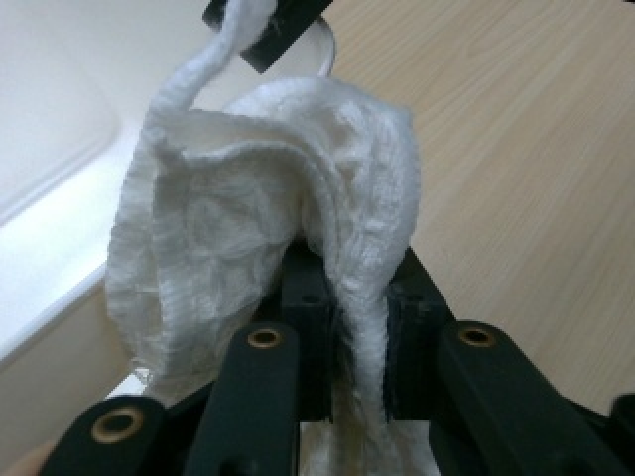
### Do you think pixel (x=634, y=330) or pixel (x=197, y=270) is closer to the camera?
Pixel (x=197, y=270) is closer.

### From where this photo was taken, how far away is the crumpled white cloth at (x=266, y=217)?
Close to 91 millimeters.

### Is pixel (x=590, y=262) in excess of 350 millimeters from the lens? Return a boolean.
False

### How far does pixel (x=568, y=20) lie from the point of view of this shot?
Roughly 354 millimeters.

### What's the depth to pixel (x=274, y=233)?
That's 93 millimeters.

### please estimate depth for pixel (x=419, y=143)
Its depth is about 294 millimeters.

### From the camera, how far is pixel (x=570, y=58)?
Estimated at 327 millimeters.

